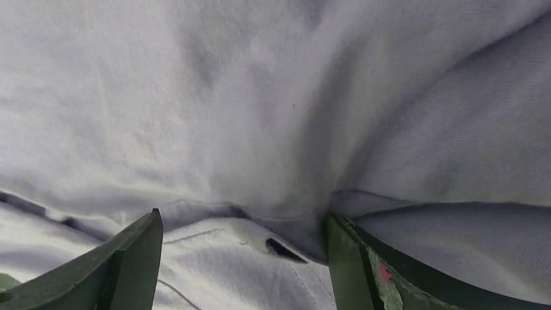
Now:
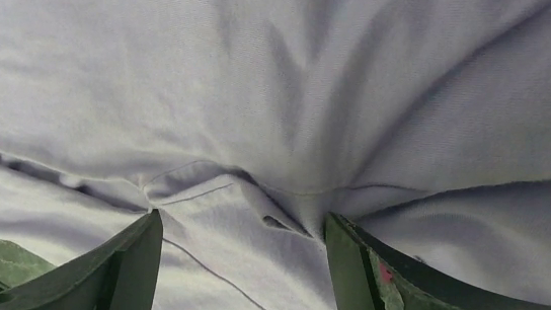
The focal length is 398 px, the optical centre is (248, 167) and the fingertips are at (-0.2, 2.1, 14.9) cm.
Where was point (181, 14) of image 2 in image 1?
[152, 55]
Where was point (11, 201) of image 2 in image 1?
out of view
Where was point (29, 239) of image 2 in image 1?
[19, 271]
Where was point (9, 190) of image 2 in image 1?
out of view
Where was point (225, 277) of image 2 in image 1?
out of view
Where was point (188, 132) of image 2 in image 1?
[172, 169]
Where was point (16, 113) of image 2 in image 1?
out of view
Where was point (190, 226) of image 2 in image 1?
[175, 268]
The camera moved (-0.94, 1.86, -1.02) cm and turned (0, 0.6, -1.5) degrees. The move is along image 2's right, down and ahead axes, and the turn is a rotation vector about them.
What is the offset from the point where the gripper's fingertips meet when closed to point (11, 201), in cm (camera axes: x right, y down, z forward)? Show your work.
In image 1: out of view, so can't triangulate
Depth by eye ≈ 30.7 cm
Right of the camera ≈ -18.5 cm
Down from the camera ≈ 2.7 cm
Offset = (right, down, depth) − fingertips = (-18.5, 2.7, 30.7) − (-0.2, 2.1, 14.9) = (-18.3, 0.6, 15.8) cm
Would the fingertips close on that exact spot? no
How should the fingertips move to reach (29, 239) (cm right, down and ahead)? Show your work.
In image 1: (19, 271)
Lens distortion: small
Corrected for the turn = (19, 271) rotated by (0, -0.6, 1.5) degrees = (11, 266)
Shift in y = 266 − 239 = 27 px
Pixels from centre = 266 − 167 = 99 px
Depth = (focal length × move down − pixels from centre × move ahead) ÷ shift = (398 × 1.86 − 99 × (-1.02)) ÷ 27 = (740.28 − (-100.98)) ÷ 27 = 841.26 ÷ 27 = 31.2 cm
Right of the camera ≈ -17.4 cm
Down from the camera ≈ 5.7 cm
Offset = (right, down, depth) − fingertips = (-17.4, 5.7, 31.2) − (-0.2, 2.1, 14.9) = (-17.2, 3.6, 16.3) cm
Would the fingertips close on that exact spot? no
